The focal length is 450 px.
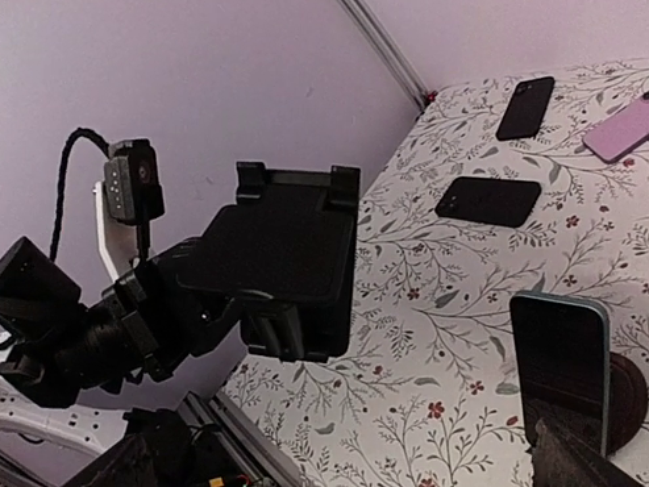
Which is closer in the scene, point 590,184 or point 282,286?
point 282,286

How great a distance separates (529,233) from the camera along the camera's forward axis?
1.549 ft

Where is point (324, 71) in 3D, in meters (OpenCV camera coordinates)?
(-0.001, -0.316, 0.786)

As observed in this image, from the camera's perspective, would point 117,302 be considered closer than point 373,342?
Yes

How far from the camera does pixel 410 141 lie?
2.614ft

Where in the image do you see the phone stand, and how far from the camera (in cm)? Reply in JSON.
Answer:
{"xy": [628, 402], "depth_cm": 27.8}

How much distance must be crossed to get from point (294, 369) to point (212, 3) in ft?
1.92

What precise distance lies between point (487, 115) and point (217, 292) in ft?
2.09

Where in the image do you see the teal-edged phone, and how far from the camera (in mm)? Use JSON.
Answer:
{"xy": [560, 367], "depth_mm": 260}

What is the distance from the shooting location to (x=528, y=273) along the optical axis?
44.1 cm

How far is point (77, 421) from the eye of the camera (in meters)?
0.43

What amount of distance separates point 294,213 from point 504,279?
32.2 cm

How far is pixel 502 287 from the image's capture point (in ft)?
1.49

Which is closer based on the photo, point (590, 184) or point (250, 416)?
point (590, 184)

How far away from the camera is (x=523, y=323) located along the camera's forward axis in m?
0.27

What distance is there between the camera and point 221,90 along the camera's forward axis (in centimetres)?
68.7

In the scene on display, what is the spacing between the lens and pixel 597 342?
228 mm

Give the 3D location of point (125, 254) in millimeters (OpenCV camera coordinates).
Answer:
(-129, 8, 271)

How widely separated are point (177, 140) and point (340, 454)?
0.51 metres
